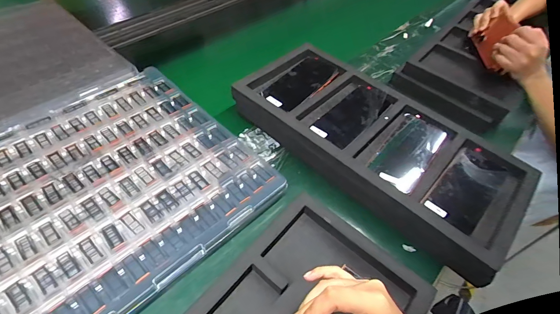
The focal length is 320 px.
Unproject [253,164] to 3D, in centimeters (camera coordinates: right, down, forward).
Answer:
(-4.3, 1.2, 52.4)

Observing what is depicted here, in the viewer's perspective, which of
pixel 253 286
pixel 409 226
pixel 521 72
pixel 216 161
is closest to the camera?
pixel 253 286

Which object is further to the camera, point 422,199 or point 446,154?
point 446,154

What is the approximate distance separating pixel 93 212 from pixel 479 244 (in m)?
0.52

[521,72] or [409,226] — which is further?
[521,72]

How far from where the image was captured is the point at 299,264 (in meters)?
0.43

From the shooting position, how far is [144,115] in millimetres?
573

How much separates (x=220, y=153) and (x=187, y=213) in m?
0.12

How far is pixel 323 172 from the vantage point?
0.53 metres

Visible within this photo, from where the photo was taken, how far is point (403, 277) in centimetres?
41.5

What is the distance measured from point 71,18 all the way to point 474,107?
891 millimetres

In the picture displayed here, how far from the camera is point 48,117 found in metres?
0.55

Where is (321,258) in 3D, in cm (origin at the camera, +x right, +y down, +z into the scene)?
(5.8, 14.3, 44.7)

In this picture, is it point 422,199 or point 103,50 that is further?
point 103,50

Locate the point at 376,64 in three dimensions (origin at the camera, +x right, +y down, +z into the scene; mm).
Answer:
(238, -228, 784)

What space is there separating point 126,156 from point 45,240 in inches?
6.20

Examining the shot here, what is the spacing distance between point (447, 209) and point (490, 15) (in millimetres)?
528

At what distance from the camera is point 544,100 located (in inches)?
24.93

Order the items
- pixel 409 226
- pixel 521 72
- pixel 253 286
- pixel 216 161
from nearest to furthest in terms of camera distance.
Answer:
pixel 253 286, pixel 409 226, pixel 216 161, pixel 521 72

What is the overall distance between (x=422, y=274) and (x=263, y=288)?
240 millimetres

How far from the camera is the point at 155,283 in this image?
0.39m

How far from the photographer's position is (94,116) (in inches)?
22.14

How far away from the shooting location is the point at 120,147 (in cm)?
51.7
